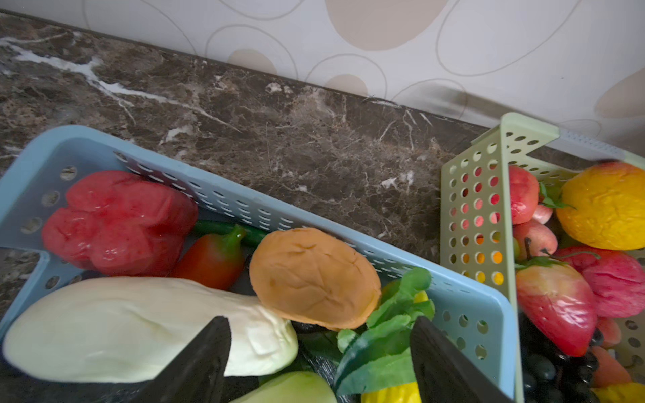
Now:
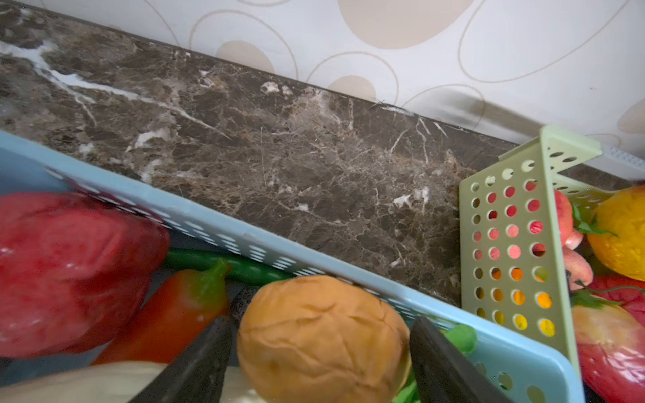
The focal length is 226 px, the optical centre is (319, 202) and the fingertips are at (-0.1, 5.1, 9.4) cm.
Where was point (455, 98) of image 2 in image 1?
[439, 91]
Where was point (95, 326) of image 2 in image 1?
[155, 262]
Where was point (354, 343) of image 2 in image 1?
[325, 271]
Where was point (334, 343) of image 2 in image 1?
[311, 268]
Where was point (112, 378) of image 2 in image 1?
[171, 281]
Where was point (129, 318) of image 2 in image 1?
[172, 265]
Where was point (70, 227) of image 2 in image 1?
[140, 191]
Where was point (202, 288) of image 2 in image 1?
[224, 246]
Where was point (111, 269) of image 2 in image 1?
[165, 222]
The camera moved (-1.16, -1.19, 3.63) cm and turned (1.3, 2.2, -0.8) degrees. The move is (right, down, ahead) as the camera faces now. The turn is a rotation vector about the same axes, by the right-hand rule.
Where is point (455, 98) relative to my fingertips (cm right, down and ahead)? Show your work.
Same point in image 1: (439, 91)
Lens distortion: small
Corrected for the turn = (439, 91) rotated by (-1.3, -2.2, 0.8) degrees = (428, 101)
Shift in x = 428 - 455 = -27 px
Pixels from centre = 428 - 319 = 109 px
Depth = (focal length * move right - pixels from centre * move ahead) / shift = (226 * (-1.16) - 109 * 3.63) / (-27) = (-262.16 - 395.67) / (-27) = -657.83 / (-27) = 24.4 cm
Right of the camera ~ 14.7 cm
Down from the camera ~ -10.5 cm
From the fingertips = (right, down, depth) - fingertips = (14.7, -10.5, 24.4) - (-0.1, 5.1, 9.4) = (14.8, -15.6, 15.0) cm
Between the fingers? no
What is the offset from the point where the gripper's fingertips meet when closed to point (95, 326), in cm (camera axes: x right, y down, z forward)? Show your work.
Same point in image 1: (155, 262)
Lens distortion: small
Corrected for the turn = (155, 262) rotated by (-1.3, -2.2, 0.8) degrees = (139, 267)
Shift in y = 267 - 326 = -59 px
Pixels from centre = 267 - 202 = 65 px
Depth = (focal length * move down - pixels from centre * move ahead) / shift = (226 * (-1.19) - 65 * 3.63) / (-59) = (-268.94 - 235.95) / (-59) = -504.89 / (-59) = 8.6 cm
Right of the camera ~ -8.5 cm
Down from the camera ~ 4.4 cm
From the fingertips = (right, down, depth) - fingertips = (-8.5, 4.4, 8.6) - (-0.1, 5.1, 9.4) = (-8.4, -0.7, -0.8) cm
Between the fingers? no
